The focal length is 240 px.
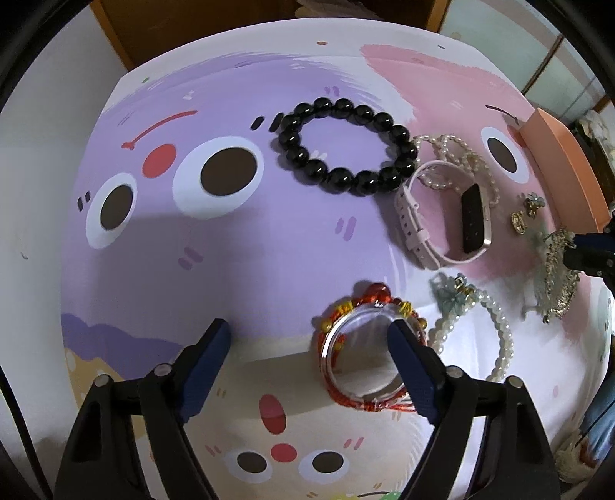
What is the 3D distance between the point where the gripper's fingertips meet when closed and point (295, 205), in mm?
68

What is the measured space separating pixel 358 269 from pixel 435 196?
0.254 feet

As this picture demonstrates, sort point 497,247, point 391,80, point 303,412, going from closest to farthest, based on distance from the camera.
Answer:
point 303,412 → point 497,247 → point 391,80

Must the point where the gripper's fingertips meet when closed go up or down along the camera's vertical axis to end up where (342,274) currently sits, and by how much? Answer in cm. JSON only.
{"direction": "up", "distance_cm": 2.8}

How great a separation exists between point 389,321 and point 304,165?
0.103 metres

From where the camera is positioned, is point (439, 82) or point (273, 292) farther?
point (439, 82)

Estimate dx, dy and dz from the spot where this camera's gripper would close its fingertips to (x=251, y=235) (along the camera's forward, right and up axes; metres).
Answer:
(0.003, -0.031, 0.049)

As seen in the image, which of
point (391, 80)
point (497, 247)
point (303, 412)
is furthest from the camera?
point (391, 80)

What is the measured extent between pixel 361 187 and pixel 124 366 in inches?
7.62

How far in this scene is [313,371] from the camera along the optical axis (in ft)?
0.380

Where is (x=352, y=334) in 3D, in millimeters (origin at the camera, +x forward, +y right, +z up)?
(120, 25, -39)

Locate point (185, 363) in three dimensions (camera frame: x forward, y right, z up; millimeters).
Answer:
(73, -44, -37)

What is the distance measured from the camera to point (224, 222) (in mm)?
135

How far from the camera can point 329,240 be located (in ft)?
0.434

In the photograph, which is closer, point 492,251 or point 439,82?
point 492,251

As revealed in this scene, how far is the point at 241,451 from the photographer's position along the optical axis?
0.338ft

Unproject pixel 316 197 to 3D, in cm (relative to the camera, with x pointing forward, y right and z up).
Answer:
(13.9, 0.7, 3.8)

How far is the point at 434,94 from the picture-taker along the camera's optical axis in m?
0.168

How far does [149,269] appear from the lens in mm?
129

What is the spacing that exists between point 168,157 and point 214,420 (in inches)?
7.35

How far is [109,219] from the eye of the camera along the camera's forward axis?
5.46 inches

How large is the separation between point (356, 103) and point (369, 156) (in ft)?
0.197

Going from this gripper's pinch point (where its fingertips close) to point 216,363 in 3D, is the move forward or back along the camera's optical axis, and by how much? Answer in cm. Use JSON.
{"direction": "back", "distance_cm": 3.7}

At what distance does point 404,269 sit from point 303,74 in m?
0.194

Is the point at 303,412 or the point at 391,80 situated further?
the point at 391,80

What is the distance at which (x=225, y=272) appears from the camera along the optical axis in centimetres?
12.8

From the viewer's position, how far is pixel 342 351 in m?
0.118
